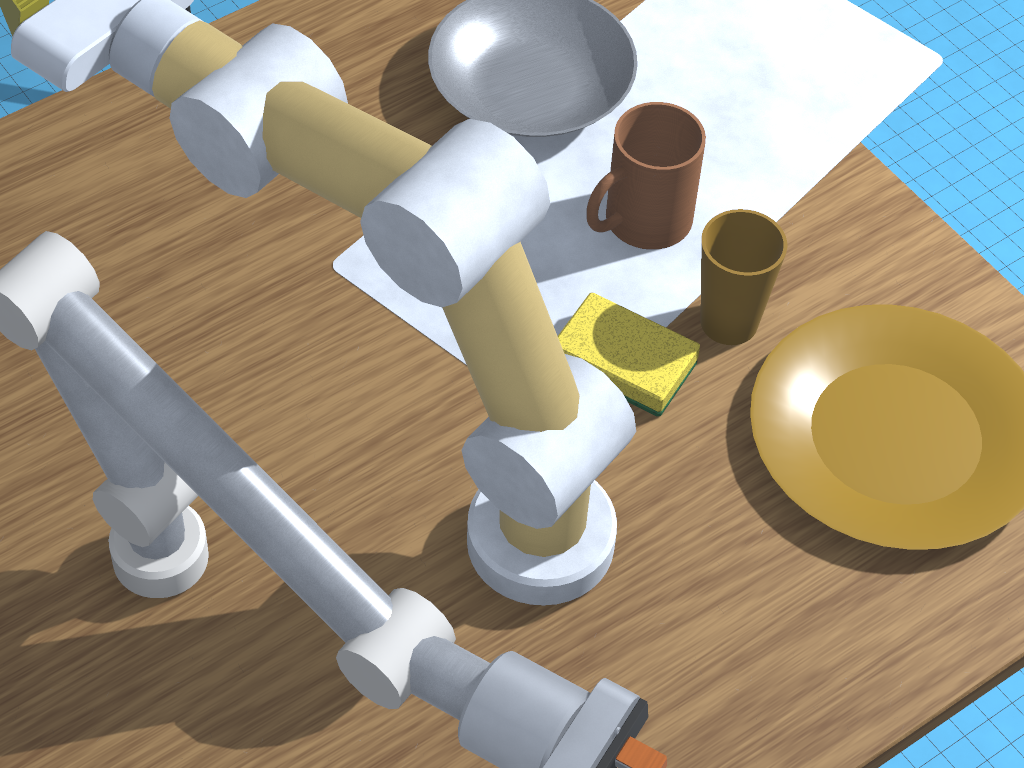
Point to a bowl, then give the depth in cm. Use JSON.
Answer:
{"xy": [533, 63], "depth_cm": 196.5}

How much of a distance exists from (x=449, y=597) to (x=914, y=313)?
463mm

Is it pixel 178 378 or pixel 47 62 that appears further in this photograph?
pixel 178 378

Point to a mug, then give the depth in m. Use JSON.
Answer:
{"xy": [649, 191], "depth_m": 1.788}

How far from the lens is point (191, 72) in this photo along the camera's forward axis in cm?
153.0

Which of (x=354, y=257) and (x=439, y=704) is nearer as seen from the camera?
(x=439, y=704)

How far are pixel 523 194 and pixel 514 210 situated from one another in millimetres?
13

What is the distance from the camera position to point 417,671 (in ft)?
4.665

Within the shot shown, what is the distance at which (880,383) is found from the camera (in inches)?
69.62

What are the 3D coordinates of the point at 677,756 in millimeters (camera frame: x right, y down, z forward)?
(119, 268, 1570)

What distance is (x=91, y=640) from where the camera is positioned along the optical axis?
63.33 inches

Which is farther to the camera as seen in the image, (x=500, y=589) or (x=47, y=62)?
(x=500, y=589)

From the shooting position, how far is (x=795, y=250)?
185.3 centimetres

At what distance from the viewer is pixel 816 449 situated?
5.668ft

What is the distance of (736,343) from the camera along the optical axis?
5.870 feet

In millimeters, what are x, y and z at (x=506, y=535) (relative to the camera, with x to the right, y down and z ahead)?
(-4, 113, 1628)

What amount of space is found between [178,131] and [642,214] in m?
0.436

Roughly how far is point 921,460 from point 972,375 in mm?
94

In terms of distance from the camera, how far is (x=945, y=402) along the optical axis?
5.772ft
